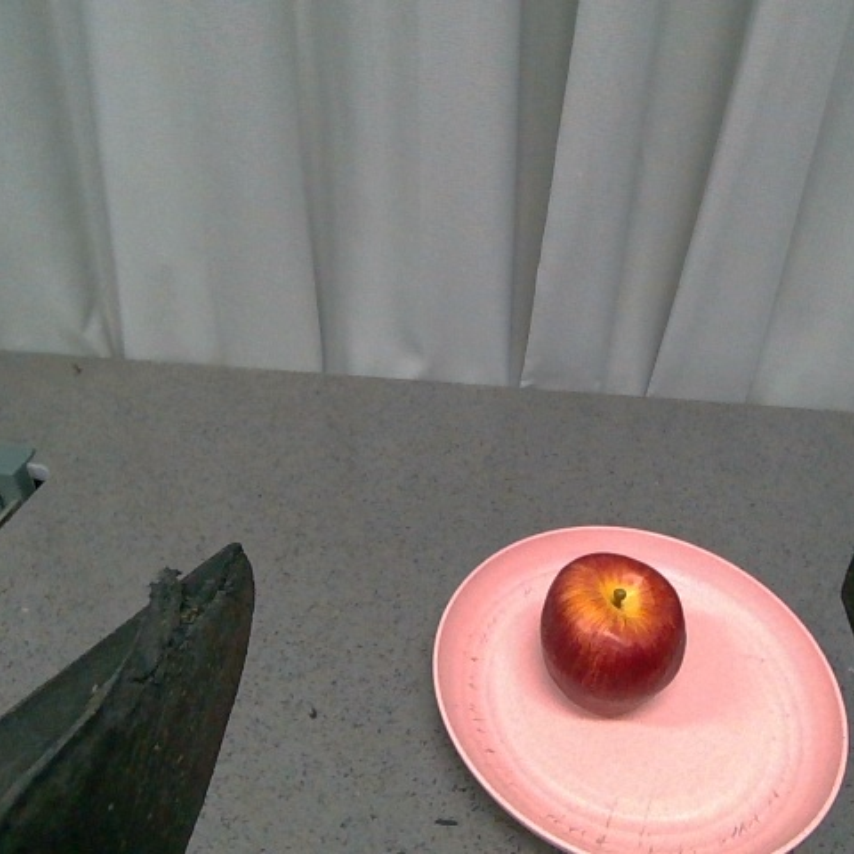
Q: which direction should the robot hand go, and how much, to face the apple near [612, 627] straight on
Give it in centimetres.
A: 6.0 cm right, then 19.8 cm down.
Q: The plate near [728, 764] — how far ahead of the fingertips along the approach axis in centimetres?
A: About 15.7 cm.
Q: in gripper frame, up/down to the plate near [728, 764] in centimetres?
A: 26.9 cm down.
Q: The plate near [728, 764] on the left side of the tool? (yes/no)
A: No.
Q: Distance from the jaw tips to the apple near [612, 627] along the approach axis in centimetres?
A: About 18.6 cm.
